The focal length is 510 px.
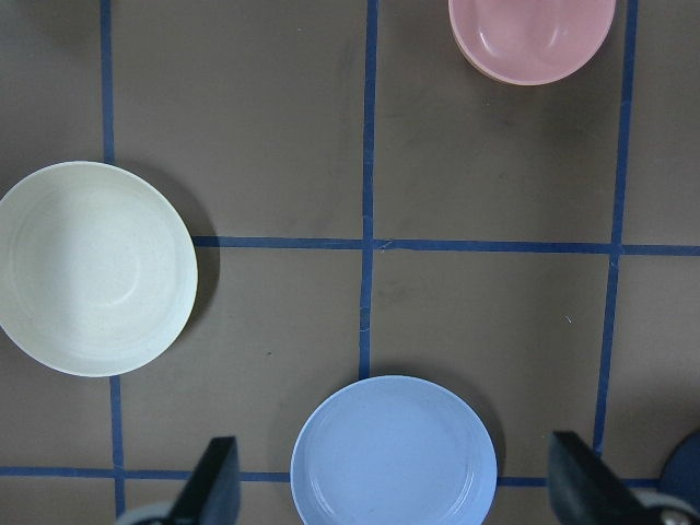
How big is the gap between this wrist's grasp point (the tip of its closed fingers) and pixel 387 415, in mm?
359

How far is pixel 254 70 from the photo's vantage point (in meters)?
0.469

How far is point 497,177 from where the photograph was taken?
481 millimetres

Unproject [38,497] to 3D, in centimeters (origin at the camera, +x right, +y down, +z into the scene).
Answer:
(-32.4, 24.3, 52.2)

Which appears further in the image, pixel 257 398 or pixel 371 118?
pixel 257 398

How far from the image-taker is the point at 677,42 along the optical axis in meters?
0.464

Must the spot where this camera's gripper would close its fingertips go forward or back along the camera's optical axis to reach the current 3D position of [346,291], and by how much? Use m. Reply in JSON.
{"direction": "forward", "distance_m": 0.335}

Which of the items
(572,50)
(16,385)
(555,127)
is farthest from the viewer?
(16,385)

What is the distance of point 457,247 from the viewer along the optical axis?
489 mm

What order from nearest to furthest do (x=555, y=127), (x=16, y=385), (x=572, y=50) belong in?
(x=572, y=50), (x=555, y=127), (x=16, y=385)

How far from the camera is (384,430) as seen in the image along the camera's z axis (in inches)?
20.00

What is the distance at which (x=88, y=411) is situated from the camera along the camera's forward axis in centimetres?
51.0

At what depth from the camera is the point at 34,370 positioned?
0.505 meters

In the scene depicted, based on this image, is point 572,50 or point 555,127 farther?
point 555,127

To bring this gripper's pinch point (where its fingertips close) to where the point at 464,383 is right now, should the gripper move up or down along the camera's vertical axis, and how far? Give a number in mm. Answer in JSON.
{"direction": "down", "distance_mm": 63}

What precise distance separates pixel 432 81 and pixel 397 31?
0.181 ft

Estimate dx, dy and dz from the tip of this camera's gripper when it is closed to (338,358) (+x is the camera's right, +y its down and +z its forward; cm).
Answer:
(-2.5, 3.7, 34.3)

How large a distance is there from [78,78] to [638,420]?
636 mm

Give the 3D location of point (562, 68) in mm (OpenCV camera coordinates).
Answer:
(183, -169, 441)

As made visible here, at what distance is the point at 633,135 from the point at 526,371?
0.247 m

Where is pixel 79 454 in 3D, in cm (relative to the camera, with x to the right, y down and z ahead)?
(-27.8, 19.5, 51.6)

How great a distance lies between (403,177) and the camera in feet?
1.577

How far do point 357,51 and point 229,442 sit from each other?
407mm

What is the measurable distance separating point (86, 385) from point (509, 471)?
0.434 m

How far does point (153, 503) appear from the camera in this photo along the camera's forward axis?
522mm

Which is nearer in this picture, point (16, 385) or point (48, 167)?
point (48, 167)

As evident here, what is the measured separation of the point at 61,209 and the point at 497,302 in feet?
1.390
